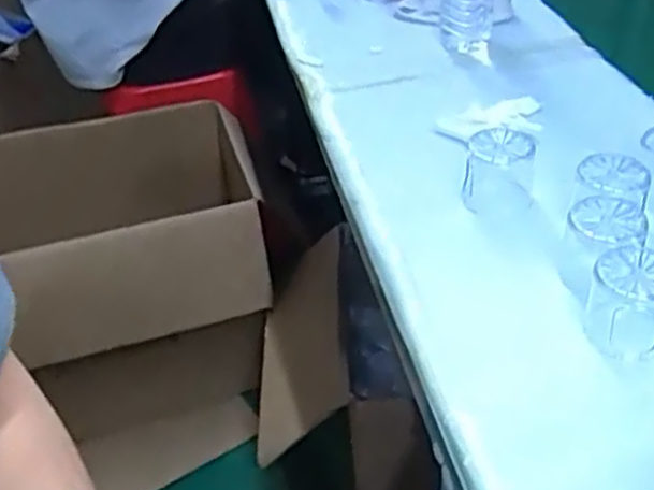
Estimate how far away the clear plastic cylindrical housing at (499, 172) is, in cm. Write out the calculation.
Endpoints: (499, 127), (499, 218)
Actual span ≈ 7.6 cm
Span in pixels = 218 − 127 = 91 px
Focal length ≈ 800 px
Distance = focal length × actual span ÷ span in pixels = 800 × 7.6 ÷ 91 = 66.8 cm
